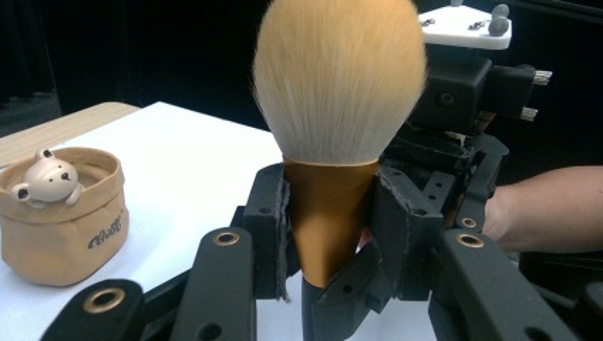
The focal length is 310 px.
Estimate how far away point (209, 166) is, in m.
0.41
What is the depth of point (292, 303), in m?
0.26
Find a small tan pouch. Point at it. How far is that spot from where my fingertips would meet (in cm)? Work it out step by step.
Where the fingertips would meet: at (327, 191), depth ≈ 11.4 cm
Small tan pouch: at (60, 219), depth ≈ 20.4 cm
Forward = object depth - fingertip depth = 20.4 - 11.4 = 9.0 cm
Right of the fingertips ≈ -17.0 cm
Down from the fingertips ≈ 2.5 cm
Total distance = √(forward² + right² + down²) = √(9.0² + (-17.0)² + 2.5²) = 19.4 cm
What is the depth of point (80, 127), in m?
0.46
